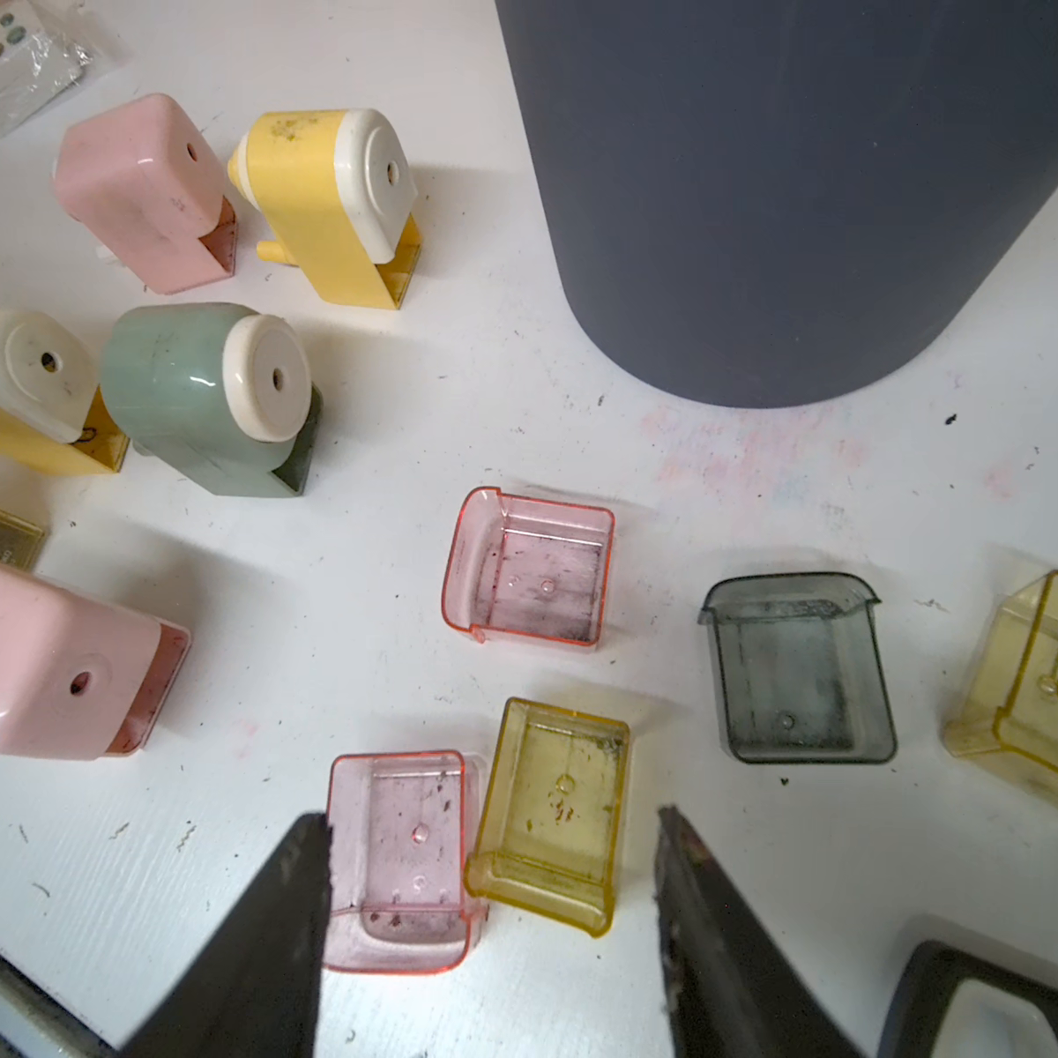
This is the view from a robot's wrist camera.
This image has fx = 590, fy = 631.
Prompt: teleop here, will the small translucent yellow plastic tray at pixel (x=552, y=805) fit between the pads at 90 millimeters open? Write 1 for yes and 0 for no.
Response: 1

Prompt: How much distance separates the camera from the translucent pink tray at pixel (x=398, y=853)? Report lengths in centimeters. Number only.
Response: 23.0

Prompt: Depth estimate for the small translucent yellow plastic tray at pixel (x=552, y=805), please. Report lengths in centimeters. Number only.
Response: 22.1

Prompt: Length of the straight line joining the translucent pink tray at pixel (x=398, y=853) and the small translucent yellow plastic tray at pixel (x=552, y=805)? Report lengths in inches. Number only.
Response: 2.5

